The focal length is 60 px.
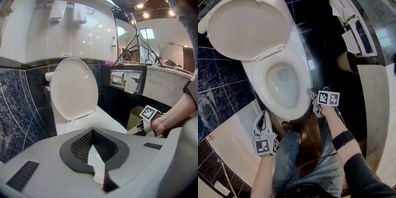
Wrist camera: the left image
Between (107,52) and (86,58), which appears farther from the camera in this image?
(107,52)

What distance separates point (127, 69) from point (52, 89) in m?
0.598

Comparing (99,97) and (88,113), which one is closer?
(88,113)

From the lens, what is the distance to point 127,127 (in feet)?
2.517

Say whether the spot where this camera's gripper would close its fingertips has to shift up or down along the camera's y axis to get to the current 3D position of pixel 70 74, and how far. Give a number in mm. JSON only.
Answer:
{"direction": "up", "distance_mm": 224}

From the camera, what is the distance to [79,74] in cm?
40.1

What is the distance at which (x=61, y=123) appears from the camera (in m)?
0.368

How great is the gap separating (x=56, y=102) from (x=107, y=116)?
389 millimetres

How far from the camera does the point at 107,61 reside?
729mm

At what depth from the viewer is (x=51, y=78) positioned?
36.9 centimetres

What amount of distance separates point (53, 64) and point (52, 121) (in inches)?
25.61

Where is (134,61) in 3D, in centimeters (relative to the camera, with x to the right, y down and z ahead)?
(61.0, -62.1, 82.2)

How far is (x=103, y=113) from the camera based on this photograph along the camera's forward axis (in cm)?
50.7

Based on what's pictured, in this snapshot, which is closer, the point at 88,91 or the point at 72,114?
the point at 72,114

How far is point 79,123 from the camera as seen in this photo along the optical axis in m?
0.374

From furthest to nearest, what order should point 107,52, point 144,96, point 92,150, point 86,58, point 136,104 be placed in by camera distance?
1. point 136,104
2. point 107,52
3. point 86,58
4. point 144,96
5. point 92,150

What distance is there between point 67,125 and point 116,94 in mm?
955

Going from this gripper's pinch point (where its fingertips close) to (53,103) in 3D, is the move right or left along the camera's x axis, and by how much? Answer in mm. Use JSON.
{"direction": "left", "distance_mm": 289}

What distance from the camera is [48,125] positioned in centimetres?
54.6

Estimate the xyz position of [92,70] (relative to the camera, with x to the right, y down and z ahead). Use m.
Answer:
(-0.068, -0.343, 0.668)

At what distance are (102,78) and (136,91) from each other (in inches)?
17.64

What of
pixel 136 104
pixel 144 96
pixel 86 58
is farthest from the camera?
pixel 136 104

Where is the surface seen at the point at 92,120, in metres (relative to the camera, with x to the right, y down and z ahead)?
(-0.048, 0.162, 0.415)

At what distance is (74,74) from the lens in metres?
0.380

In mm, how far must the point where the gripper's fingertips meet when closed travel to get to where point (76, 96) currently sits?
346

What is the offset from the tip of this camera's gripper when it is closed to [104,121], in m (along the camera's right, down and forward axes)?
(0.045, 0.116, 0.308)

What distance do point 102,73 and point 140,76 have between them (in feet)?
1.461
